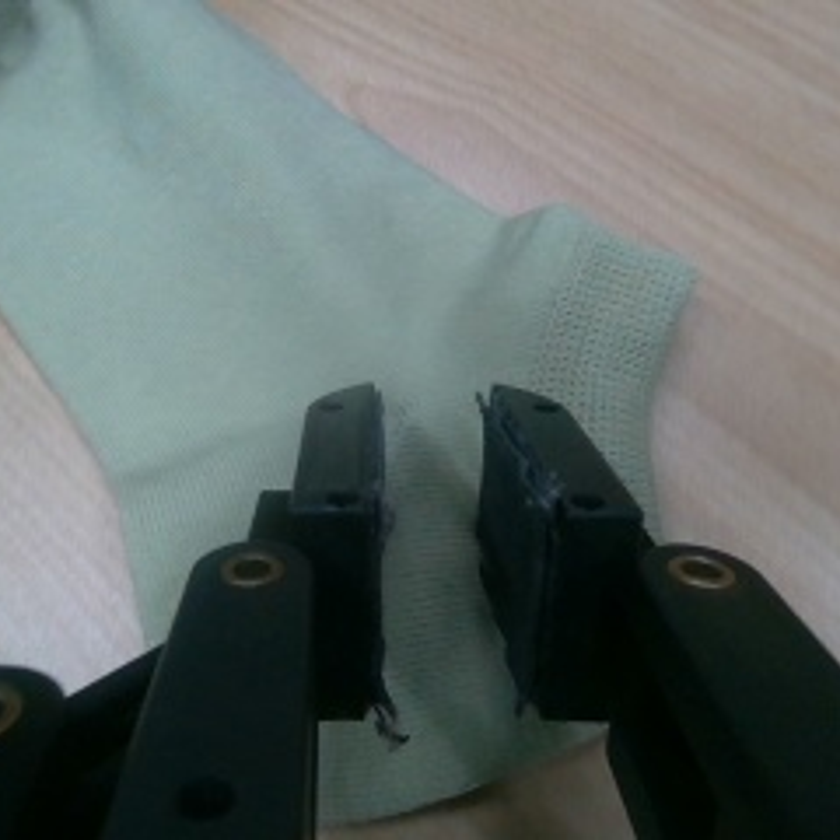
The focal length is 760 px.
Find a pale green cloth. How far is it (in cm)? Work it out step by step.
Pixel: (225, 264)
Endpoints: (105, 464), (581, 218)
Apparent span = sqrt((581 - 105)^2 + (464 - 218)^2) = 536 px
Physical span ≈ 7.5 cm
Distance from the camera = focal length * physical span / apparent span = 760 * 7.5 / 536 = 10.6 cm
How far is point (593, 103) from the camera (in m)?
0.14
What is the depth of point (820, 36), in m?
0.14
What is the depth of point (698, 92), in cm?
13.8
